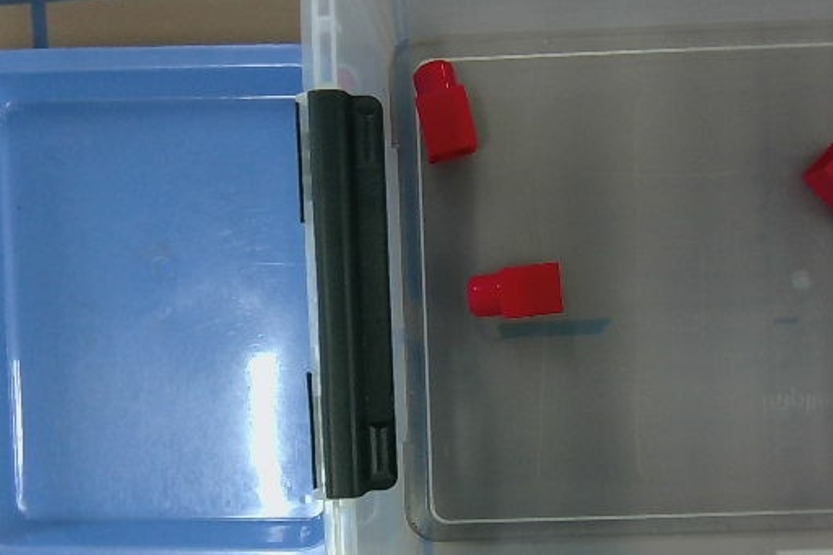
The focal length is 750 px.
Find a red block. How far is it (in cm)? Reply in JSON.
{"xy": [515, 292], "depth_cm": 46.3}
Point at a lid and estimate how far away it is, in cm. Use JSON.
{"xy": [125, 229], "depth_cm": 50.7}
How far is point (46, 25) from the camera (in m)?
0.506
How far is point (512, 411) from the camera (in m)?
0.504
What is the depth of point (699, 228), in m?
0.493
